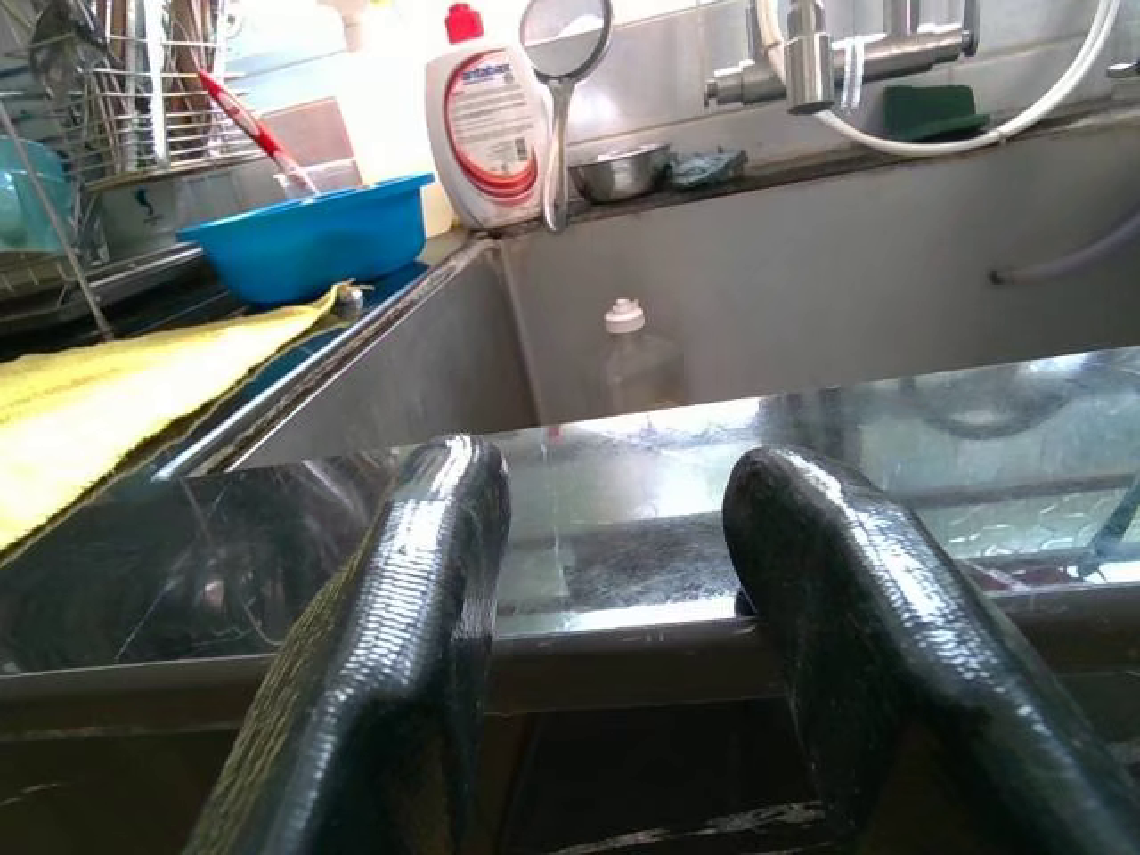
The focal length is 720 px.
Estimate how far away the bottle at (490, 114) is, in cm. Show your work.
Actual size ≈ 9.1 cm
Edge pixels: (427, 119), (546, 110)
Size in pixels = √((546 − 427)² + (119 − 110)²) = 119 px
Depth = focal length × actual size ÷ size in pixels = 720 × 9.1 ÷ 119 = 55.1 cm
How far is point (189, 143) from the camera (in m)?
0.531
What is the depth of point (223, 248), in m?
0.432
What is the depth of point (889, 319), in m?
0.567
